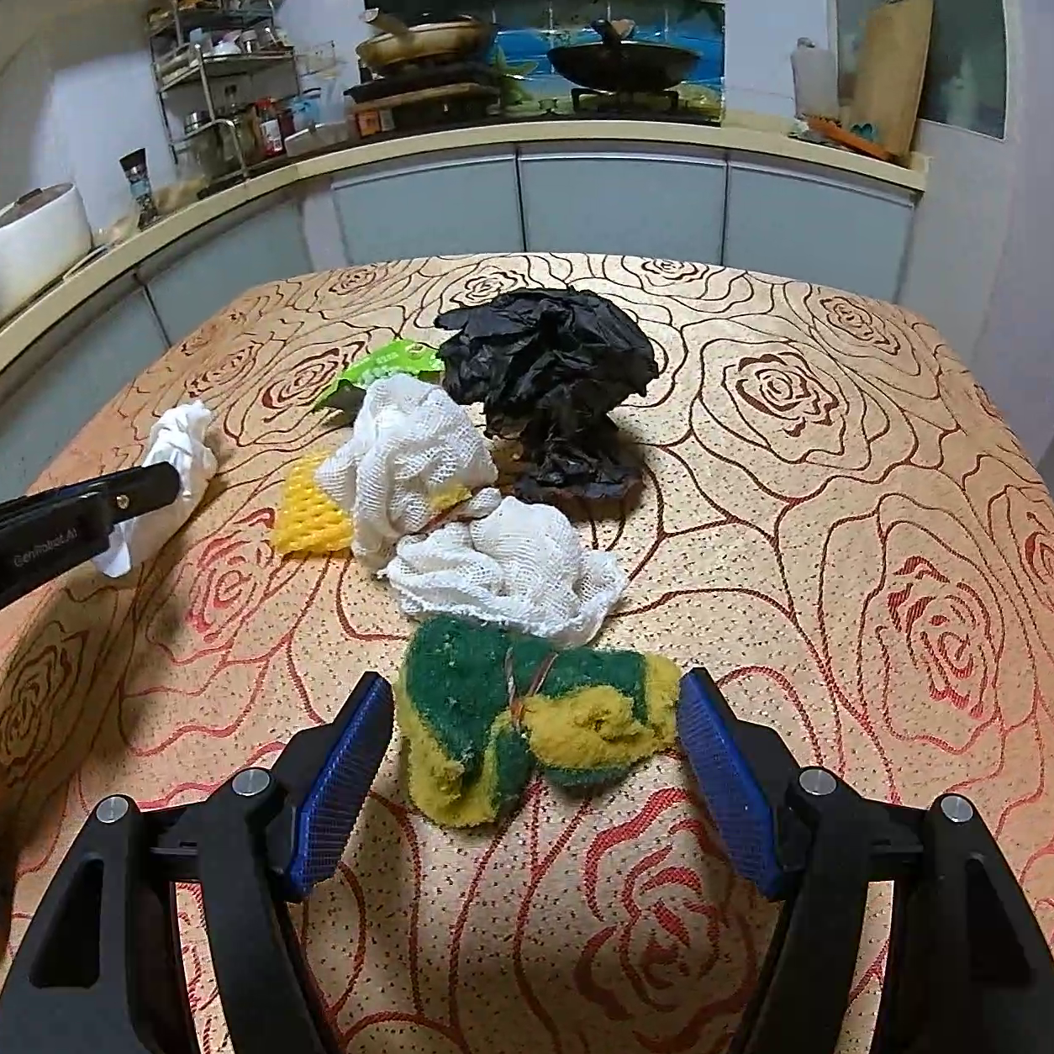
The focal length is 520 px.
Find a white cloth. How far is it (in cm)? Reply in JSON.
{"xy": [519, 566], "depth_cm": 13.7}
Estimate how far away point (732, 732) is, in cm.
9.0
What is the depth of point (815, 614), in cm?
14.5
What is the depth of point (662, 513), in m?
0.178
